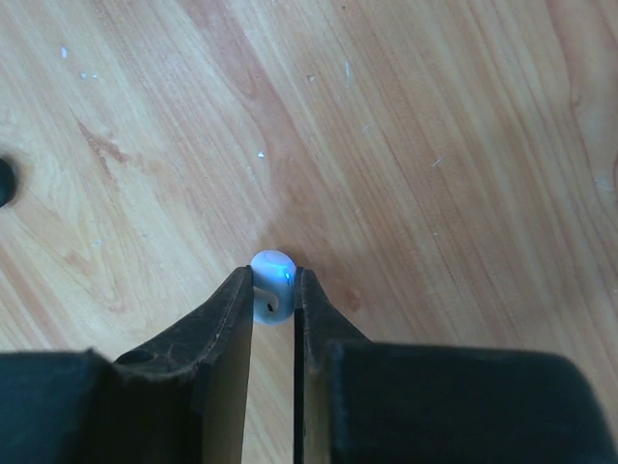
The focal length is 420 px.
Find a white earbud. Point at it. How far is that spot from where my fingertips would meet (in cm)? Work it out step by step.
Where the fingertips would meet: at (267, 279), depth ≈ 14.9 cm
White earbud: at (272, 265), depth ≈ 14.7 cm
Ahead = object depth − fingertip depth = 14.7 − 14.9 = -0.2 cm
Right of the fingertips ≈ 0.2 cm
Down from the fingertips ≈ -0.5 cm
Straight-line distance = √(ahead² + right² + down²) = √((-0.2)² + 0.2² + (-0.5)²) = 0.6 cm
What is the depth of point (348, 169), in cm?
14.2
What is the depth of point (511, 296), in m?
0.14
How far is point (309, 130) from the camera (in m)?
0.14
